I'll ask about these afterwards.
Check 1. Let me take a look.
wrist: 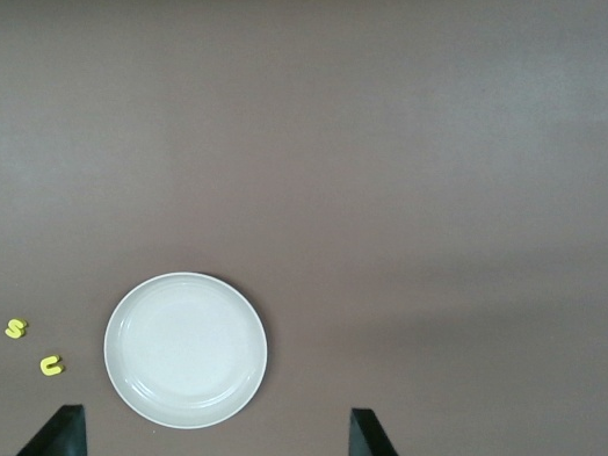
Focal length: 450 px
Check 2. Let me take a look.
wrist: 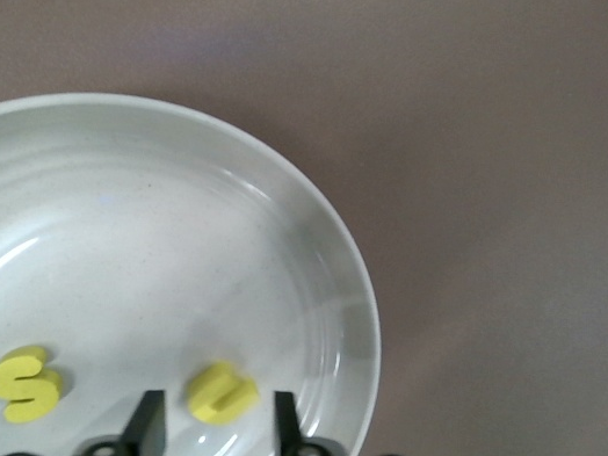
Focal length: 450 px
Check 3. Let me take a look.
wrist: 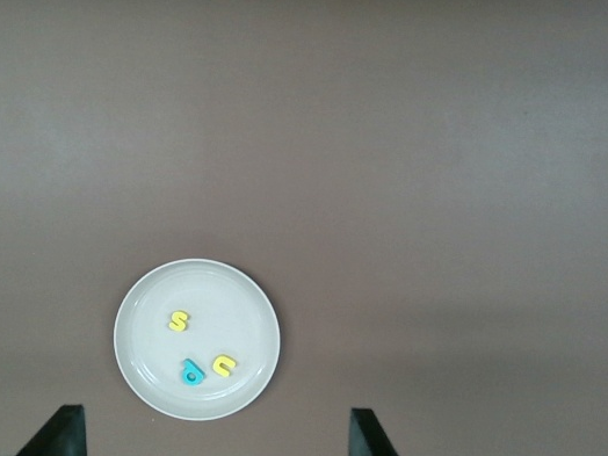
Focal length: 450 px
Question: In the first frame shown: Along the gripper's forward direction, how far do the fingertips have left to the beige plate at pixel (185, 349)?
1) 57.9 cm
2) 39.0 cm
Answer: 2) 39.0 cm

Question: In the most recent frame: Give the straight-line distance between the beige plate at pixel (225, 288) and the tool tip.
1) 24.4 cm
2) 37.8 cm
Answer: 2) 37.8 cm

